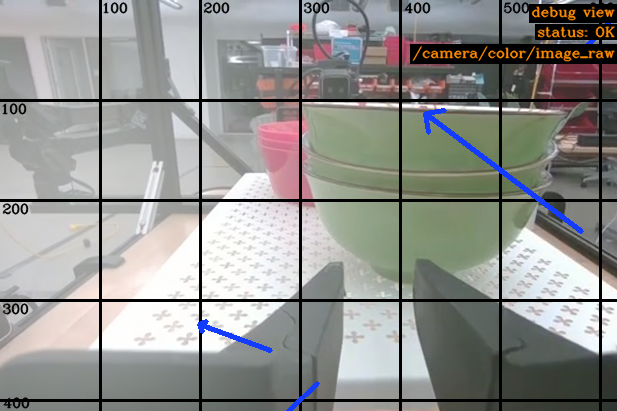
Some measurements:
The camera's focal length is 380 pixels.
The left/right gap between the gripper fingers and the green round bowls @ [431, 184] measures 1 inch right.
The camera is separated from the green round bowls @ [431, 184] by 6 inches.
